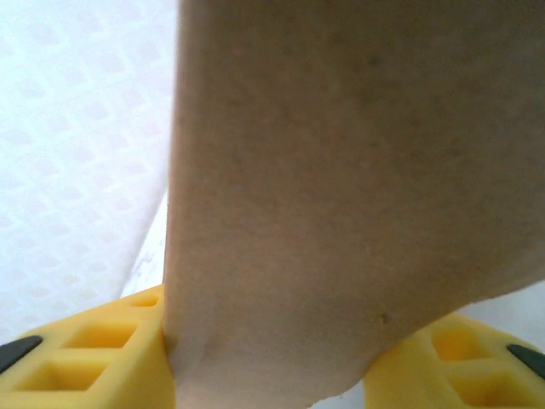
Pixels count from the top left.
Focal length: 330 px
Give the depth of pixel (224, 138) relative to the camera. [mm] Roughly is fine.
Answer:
43
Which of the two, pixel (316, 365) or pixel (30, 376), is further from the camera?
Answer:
pixel (316, 365)
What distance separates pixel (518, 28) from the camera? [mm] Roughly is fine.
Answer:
36
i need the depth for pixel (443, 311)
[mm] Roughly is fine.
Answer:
63
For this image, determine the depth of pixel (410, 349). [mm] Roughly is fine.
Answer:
62
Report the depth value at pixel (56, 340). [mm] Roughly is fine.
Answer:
64
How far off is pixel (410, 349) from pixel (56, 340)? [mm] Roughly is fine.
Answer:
68
